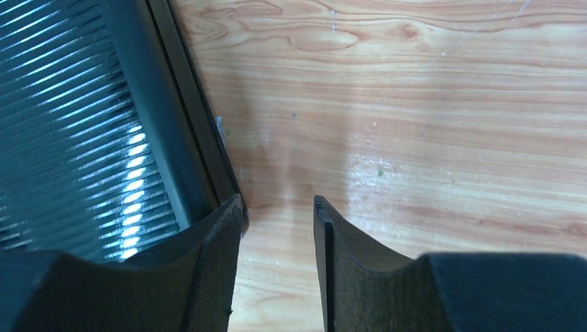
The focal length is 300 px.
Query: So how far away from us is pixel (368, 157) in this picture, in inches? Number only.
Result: 7.5
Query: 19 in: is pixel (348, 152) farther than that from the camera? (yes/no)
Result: no
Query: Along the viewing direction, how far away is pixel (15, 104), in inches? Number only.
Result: 7.8
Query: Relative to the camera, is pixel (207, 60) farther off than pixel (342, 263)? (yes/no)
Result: yes
